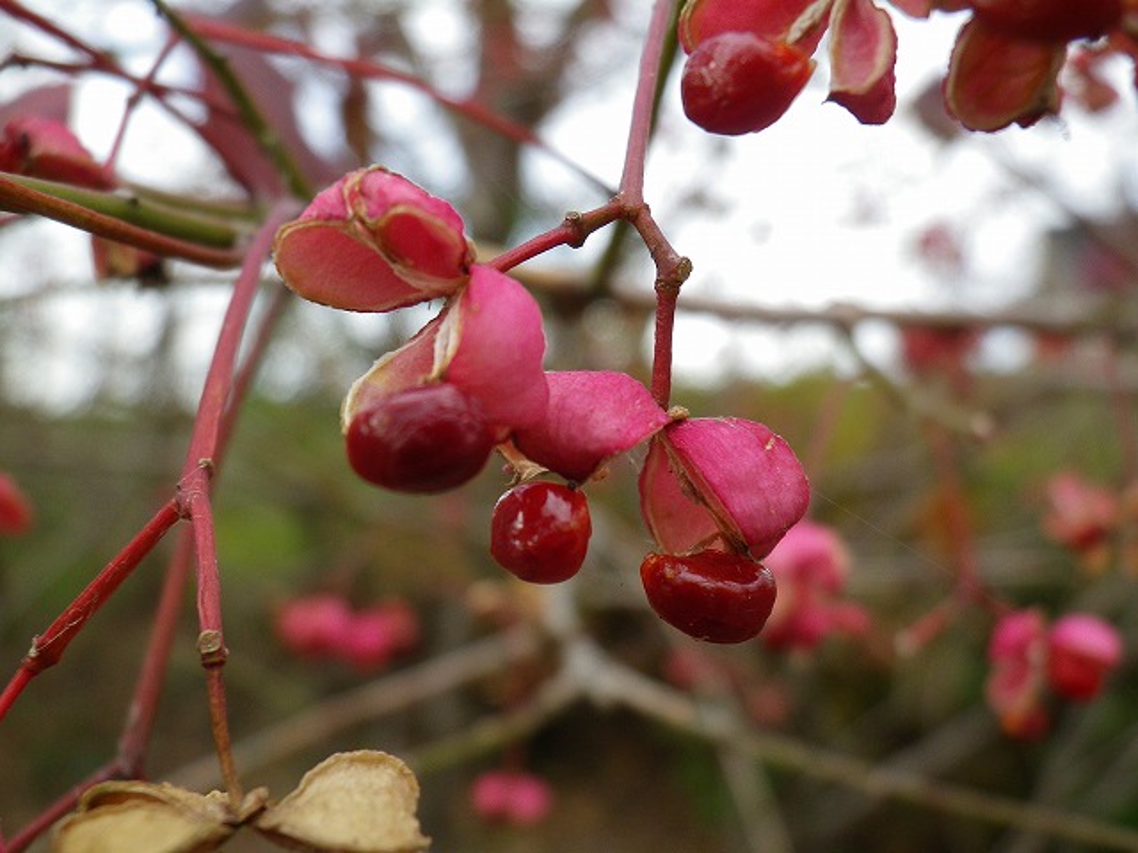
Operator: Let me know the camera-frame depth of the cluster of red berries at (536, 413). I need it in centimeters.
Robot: Maybe 7 centimeters.
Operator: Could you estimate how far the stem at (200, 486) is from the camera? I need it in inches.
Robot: 3 inches.
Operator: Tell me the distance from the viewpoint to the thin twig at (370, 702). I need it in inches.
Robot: It's about 8 inches away.
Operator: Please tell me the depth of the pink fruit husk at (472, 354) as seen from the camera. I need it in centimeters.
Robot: It's about 6 centimeters away.
